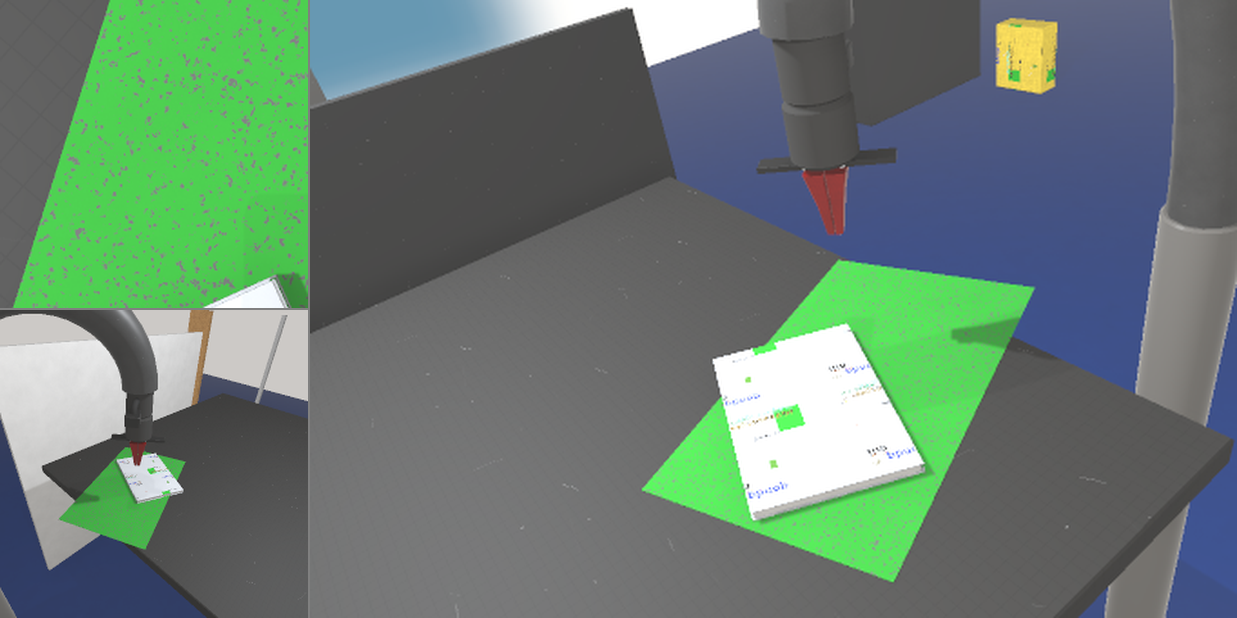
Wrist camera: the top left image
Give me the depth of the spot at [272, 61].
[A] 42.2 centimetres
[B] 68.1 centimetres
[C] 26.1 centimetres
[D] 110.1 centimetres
C
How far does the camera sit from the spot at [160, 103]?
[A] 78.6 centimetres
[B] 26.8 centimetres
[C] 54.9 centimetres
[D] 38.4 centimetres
B
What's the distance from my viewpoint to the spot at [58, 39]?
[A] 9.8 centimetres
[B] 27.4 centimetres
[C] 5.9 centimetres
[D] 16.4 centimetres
B
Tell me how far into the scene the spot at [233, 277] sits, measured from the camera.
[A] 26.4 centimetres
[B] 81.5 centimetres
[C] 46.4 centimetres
A
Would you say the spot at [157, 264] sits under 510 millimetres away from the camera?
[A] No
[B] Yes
B
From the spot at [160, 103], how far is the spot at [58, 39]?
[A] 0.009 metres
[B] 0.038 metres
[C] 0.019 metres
B
